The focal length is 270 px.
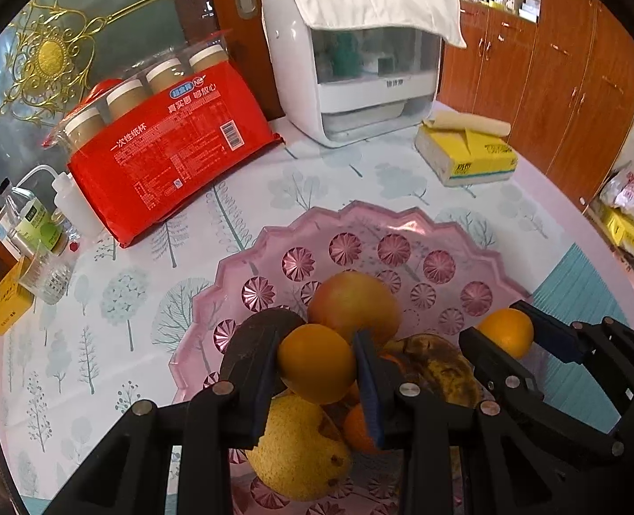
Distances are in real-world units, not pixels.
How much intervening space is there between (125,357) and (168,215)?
0.20 m

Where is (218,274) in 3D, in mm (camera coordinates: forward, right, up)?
(203, -77, -13)

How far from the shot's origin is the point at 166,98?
267mm

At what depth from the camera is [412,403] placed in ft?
0.23

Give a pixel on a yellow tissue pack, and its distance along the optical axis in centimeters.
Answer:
(468, 155), 30.0 centimeters

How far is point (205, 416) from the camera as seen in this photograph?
0.06 m

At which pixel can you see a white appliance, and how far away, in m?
[353,57], 0.287 m

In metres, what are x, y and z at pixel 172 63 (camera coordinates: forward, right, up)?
(0.262, -0.194, 0.269)

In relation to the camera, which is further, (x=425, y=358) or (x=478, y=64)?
(x=478, y=64)

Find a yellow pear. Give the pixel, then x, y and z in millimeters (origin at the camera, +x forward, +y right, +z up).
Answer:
(297, 452), at (116, -10, -102)

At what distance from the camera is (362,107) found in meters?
0.34

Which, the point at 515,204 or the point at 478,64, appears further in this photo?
the point at 478,64

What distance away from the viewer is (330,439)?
130 millimetres

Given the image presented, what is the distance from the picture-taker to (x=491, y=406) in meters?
0.06

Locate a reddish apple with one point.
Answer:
(353, 307)

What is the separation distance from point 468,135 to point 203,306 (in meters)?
0.37

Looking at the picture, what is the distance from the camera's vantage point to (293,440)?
120 mm

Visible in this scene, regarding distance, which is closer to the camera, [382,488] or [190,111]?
[382,488]

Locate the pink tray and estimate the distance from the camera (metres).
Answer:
[468,239], 0.204 metres

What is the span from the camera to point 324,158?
38.8 centimetres

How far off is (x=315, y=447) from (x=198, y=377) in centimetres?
9.7

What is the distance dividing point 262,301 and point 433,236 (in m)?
0.15

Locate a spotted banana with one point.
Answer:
(442, 367)
